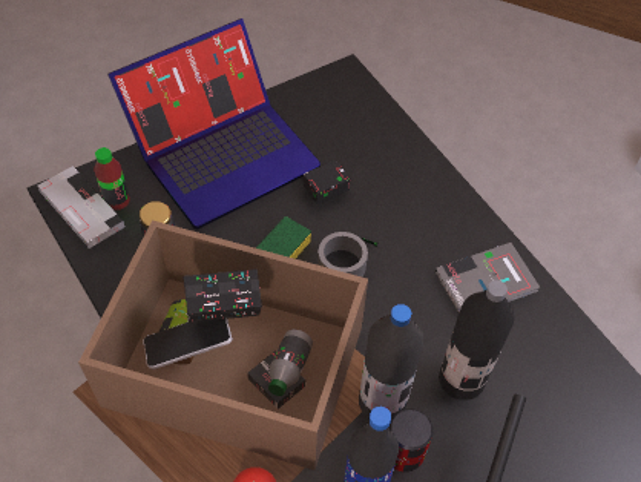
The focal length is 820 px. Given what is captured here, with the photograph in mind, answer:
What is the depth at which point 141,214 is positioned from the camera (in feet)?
5.089

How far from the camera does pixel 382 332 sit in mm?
1248

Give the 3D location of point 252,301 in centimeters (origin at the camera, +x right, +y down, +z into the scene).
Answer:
(-11.5, 10.2, 138.1)

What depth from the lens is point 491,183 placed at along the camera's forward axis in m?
2.867

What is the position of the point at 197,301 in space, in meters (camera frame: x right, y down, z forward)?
(-0.205, 0.101, 1.368)

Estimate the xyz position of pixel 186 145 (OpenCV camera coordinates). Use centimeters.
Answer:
(-28.7, -20.4, 180.2)

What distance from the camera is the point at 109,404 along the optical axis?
4.675 ft

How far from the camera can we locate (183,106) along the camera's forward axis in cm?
178.0

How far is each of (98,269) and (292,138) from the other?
50.5 centimetres

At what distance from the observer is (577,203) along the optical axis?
2825mm

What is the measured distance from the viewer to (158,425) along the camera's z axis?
1430mm

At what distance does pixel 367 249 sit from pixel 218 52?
542mm

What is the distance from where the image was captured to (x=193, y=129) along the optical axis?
180.6 cm

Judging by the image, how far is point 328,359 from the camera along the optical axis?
1512 millimetres

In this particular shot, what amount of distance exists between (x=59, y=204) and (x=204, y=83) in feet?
1.303

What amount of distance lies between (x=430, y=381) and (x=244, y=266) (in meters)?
0.401

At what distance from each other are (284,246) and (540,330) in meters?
0.527
